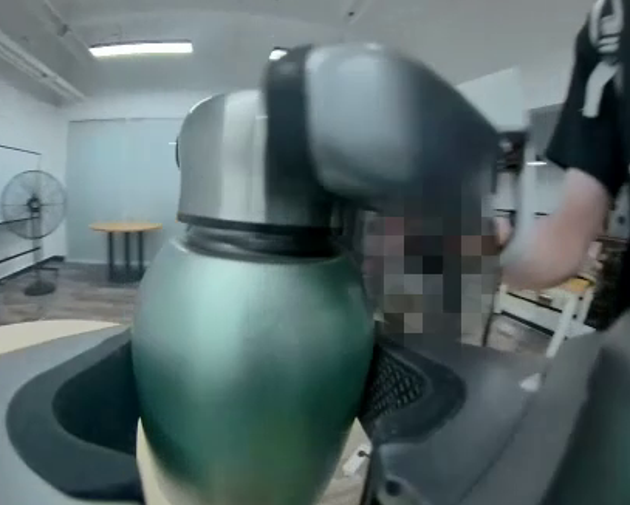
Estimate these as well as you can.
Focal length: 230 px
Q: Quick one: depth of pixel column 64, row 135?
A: About 1.92m from the camera.
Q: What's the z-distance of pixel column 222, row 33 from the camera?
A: Maybe 2.22m.
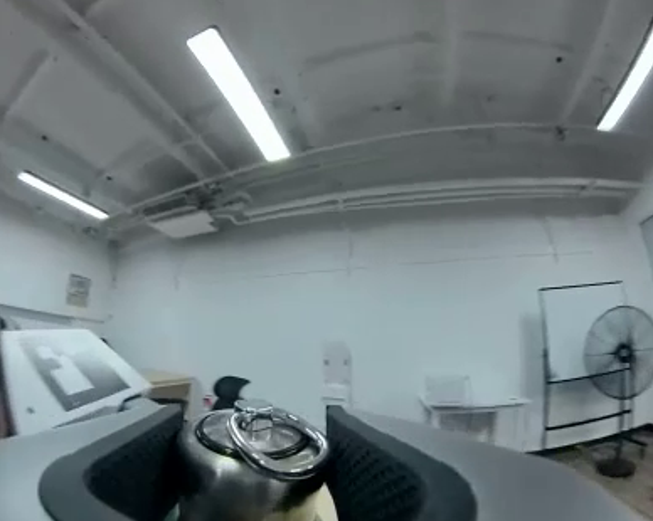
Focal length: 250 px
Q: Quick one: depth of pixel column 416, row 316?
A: About 2.64m from the camera.
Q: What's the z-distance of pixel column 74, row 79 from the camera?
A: Maybe 1.41m.
